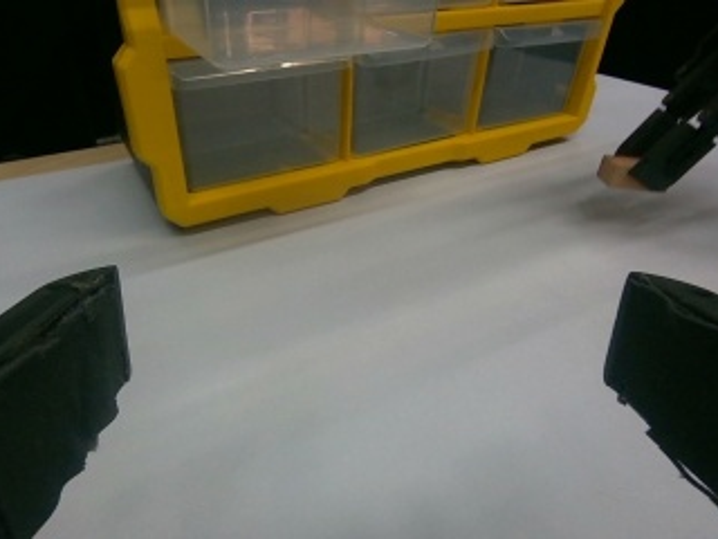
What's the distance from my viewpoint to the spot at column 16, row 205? approximately 34.4 cm
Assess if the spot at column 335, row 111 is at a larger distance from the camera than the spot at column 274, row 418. yes
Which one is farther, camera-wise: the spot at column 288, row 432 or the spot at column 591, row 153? the spot at column 591, row 153
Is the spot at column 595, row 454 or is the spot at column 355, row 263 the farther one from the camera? the spot at column 355, row 263
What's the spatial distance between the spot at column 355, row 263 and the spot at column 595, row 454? approximately 15.9 cm
